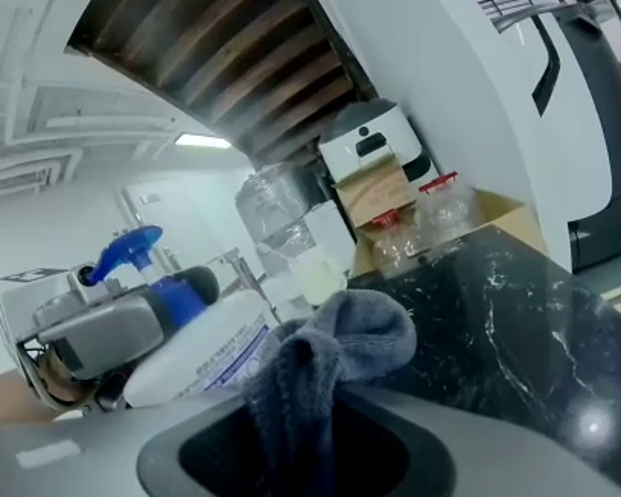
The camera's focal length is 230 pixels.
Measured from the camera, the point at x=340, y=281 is 1.3ft away.
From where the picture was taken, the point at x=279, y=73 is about 5.4ft away.
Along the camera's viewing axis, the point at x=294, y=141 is 7.6ft out.
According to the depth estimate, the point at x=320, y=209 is 3.5ft from the camera.
